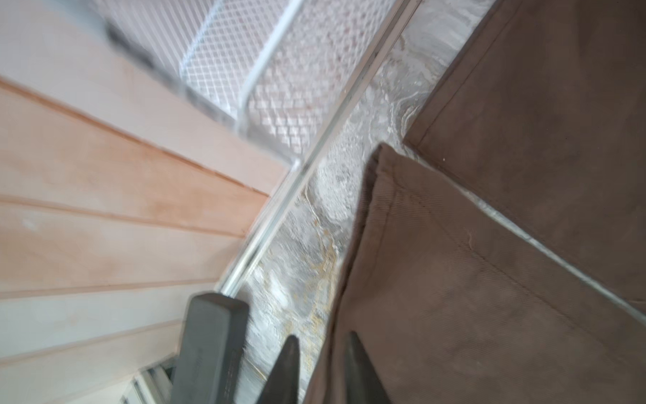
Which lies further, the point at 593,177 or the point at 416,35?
the point at 416,35

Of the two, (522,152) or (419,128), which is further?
(419,128)

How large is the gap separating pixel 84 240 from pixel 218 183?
117mm

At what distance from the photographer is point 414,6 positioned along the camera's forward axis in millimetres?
253

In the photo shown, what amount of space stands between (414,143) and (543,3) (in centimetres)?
14.3

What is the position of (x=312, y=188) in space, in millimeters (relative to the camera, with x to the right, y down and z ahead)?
(-12, -13, 261)

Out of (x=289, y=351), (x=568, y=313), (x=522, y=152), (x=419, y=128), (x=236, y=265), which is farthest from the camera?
(x=236, y=265)

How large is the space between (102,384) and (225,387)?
0.172 metres

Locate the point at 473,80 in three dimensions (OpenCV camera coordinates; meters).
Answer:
(0.133, -0.100, 0.216)

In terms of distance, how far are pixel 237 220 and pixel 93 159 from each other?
0.159 meters

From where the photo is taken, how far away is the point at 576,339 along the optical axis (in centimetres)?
15.8

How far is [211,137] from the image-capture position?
232 mm

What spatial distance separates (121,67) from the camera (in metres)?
0.160

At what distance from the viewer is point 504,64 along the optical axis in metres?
0.209

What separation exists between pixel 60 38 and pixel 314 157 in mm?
194

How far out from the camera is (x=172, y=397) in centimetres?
24.2

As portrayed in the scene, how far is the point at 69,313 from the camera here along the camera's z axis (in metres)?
0.210

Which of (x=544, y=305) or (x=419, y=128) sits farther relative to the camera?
(x=419, y=128)

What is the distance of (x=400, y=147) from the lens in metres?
0.231

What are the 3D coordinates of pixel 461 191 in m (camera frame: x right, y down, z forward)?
(0.116, -0.008, 0.203)

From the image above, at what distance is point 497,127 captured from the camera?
0.201m

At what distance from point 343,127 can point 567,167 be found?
18.5 cm

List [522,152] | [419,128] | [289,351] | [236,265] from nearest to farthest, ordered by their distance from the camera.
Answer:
[289,351], [522,152], [419,128], [236,265]
